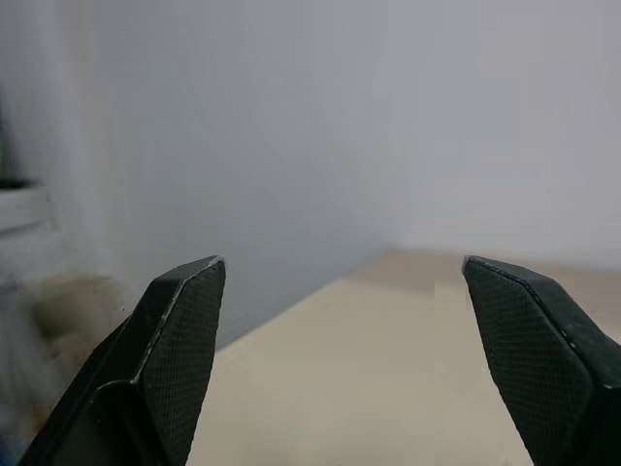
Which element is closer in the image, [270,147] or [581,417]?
[581,417]

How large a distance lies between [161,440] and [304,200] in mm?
770

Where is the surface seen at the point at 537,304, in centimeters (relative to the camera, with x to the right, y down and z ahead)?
(4.2, 1.3, 7.1)

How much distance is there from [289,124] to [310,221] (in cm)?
20.9

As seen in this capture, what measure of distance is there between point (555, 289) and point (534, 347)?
0.012 meters

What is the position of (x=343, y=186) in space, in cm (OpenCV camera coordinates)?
(6.7, -9.8, 78.6)

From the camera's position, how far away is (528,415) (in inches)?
2.92

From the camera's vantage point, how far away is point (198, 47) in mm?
851

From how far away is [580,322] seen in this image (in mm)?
66

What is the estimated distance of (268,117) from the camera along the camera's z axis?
0.813m

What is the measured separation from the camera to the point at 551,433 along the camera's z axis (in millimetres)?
67

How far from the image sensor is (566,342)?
0.063 meters

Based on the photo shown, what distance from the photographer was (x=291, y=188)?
0.830 meters

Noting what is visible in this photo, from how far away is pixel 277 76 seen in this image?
2.577 ft

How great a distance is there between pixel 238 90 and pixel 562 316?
855 millimetres

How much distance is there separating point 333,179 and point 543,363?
2.407 feet

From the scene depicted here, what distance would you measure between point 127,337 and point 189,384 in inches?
0.69

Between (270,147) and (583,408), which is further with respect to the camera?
(270,147)

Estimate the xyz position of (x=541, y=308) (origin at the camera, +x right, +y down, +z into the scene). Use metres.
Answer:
(0.043, 0.014, 0.070)

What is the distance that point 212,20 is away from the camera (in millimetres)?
817

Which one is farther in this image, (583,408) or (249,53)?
(249,53)
